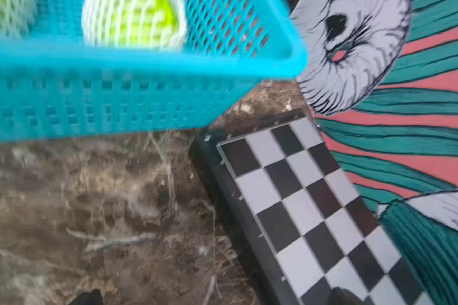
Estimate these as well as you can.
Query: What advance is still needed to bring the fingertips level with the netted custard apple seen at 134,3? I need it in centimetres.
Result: 15.0cm or so.
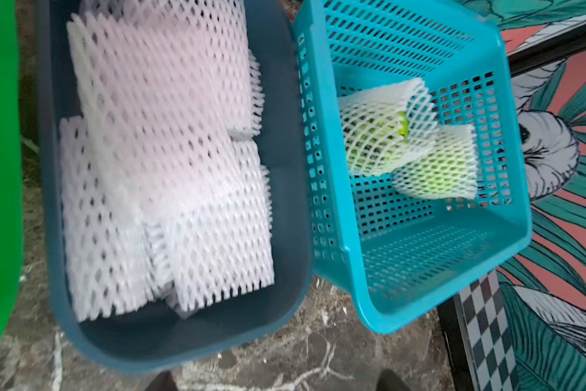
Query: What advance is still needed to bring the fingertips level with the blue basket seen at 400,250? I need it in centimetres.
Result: 23.0cm or so.
